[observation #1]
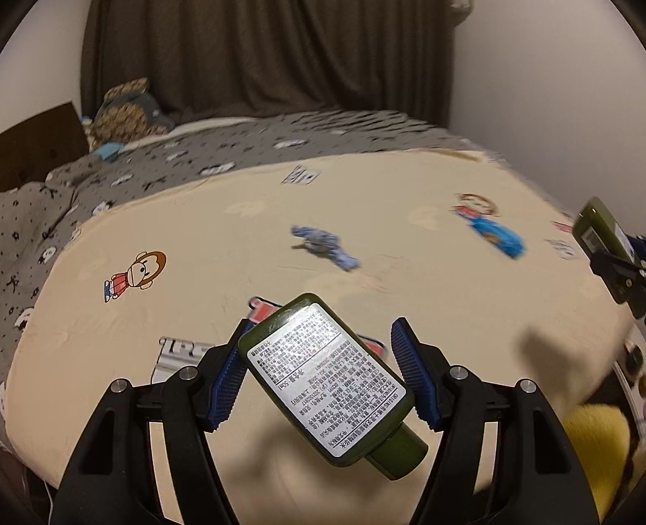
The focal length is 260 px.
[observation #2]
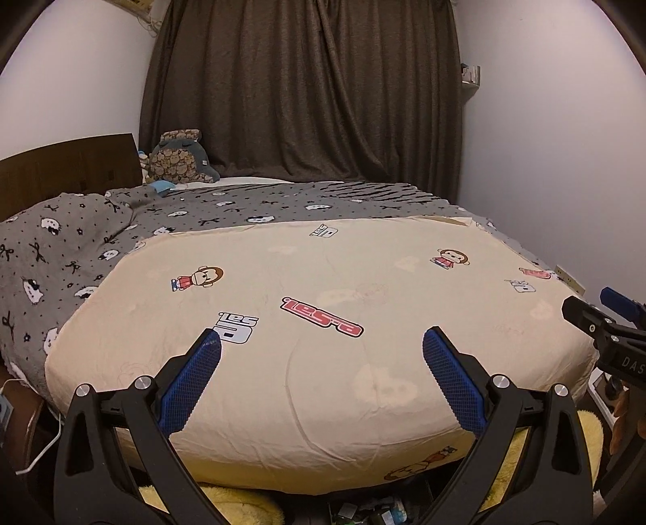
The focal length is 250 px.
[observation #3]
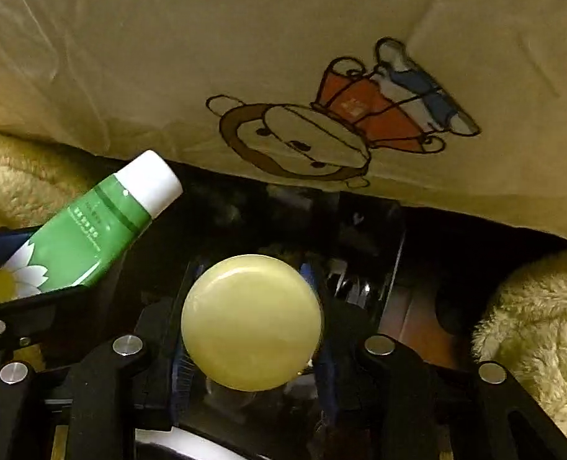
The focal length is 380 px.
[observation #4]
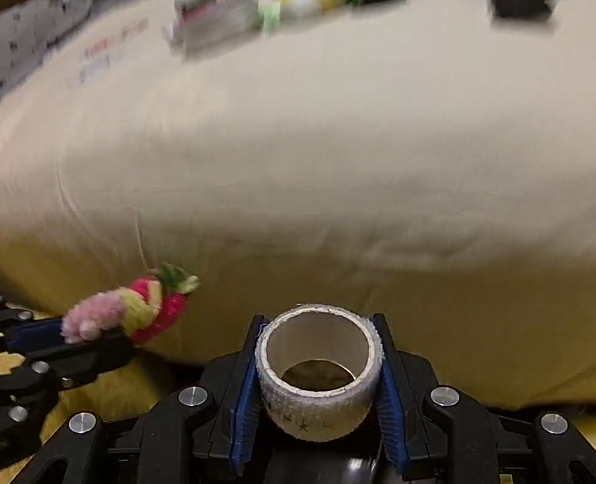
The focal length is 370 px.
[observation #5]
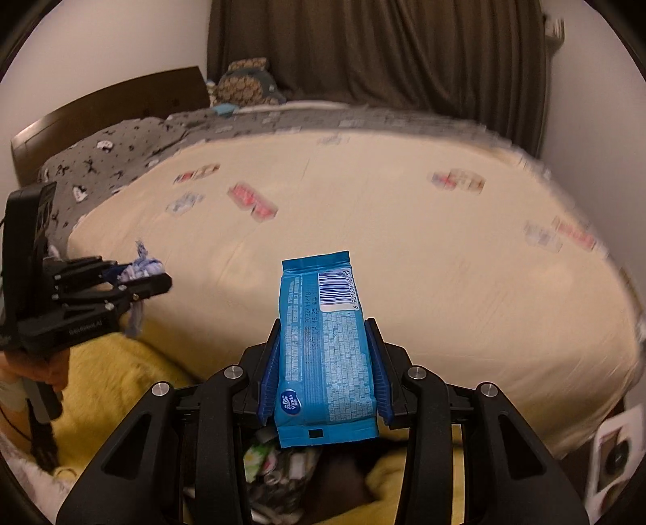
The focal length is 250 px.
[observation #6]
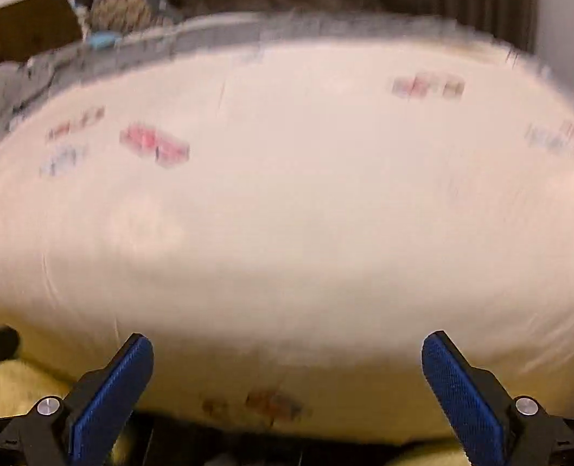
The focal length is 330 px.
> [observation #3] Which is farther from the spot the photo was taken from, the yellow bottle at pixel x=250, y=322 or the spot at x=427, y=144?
The spot at x=427, y=144.
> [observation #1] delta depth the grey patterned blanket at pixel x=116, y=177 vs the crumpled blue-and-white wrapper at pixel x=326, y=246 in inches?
~13.4 inches.
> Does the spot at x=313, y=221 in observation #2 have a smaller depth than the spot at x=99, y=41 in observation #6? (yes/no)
Yes.
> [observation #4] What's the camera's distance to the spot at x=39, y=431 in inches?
~4.0 inches.
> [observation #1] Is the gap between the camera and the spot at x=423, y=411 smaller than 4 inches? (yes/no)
Yes.
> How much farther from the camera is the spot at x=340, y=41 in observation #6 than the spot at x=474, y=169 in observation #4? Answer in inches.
20.4 inches.
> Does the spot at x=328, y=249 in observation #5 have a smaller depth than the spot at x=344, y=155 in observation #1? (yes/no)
Yes.
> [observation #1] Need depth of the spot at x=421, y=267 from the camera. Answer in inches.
~11.9 inches.
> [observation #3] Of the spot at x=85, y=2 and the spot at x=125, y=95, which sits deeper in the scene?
The spot at x=125, y=95.
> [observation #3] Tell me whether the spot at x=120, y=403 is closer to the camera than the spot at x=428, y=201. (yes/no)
Yes.
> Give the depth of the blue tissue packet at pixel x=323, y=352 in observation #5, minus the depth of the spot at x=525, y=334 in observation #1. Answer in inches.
-4.6 inches.
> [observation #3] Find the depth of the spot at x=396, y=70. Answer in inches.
~4.0 inches.
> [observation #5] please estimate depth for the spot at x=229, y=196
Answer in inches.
~15.3 inches.
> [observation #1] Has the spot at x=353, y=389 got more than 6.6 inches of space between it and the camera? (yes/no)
No.
